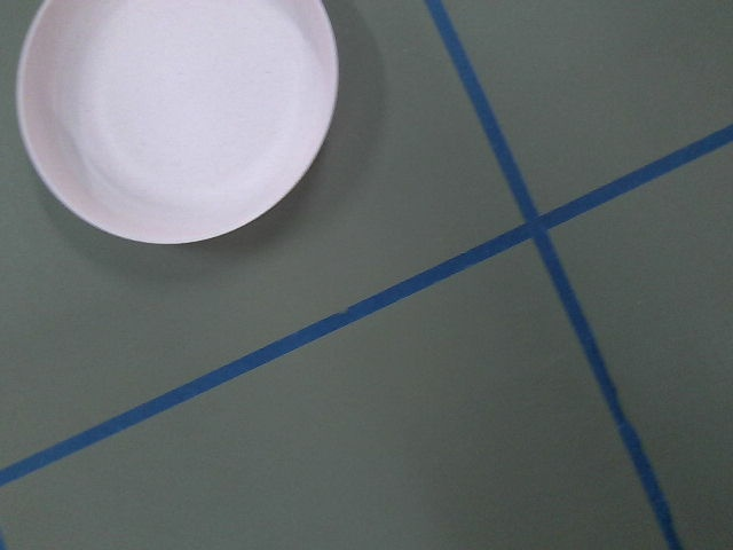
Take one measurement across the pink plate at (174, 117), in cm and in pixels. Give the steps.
Physical span ~ 19.0 cm
Opposite edges: (20, 121), (329, 121)
Span in the image = 329 - 20 = 309 px
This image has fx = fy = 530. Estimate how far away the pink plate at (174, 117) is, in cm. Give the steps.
Distance = focal length * physical span / span in the image = 530 * 19.0 / 309 = 32.6 cm
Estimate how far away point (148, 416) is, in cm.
35.4
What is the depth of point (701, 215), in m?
0.34
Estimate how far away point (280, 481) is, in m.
0.35
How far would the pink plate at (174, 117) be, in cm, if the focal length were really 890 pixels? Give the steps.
Distance = focal length * physical span / span in the image = 890 * 19.0 / 309 = 54.7 cm
